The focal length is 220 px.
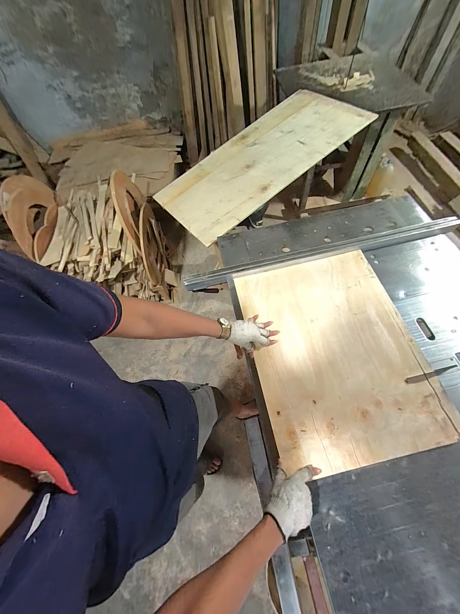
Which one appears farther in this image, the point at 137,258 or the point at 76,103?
the point at 76,103

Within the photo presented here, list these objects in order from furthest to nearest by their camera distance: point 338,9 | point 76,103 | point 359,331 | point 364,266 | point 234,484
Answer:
point 76,103 > point 338,9 > point 234,484 > point 364,266 > point 359,331

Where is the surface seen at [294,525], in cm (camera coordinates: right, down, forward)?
(13.3, 44.2, 41.5)

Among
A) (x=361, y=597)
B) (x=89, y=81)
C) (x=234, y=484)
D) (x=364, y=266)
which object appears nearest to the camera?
(x=361, y=597)

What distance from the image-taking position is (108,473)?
0.258 metres

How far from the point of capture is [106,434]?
0.887 ft

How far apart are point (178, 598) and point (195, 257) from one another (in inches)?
64.38

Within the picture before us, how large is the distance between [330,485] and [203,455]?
756 millimetres

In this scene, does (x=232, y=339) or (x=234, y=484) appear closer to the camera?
(x=232, y=339)

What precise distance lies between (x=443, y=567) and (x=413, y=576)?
6.7 centimetres

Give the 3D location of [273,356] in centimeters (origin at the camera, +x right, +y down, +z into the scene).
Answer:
(13.7, 15.5, 66.1)

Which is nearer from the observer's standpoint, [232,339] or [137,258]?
[232,339]

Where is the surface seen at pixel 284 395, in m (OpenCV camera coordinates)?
(0.160, 0.256, 0.608)

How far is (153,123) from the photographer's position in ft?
6.610

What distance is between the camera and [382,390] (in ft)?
1.895

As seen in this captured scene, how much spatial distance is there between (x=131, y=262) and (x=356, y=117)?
4.207 feet

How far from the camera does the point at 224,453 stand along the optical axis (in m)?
1.128

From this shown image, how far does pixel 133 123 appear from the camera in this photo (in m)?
1.963

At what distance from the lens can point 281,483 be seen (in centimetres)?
47.4

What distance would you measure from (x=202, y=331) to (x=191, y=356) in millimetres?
896

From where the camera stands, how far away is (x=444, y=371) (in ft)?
1.928

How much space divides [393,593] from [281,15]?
259.8cm

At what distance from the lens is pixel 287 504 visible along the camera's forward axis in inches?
16.82
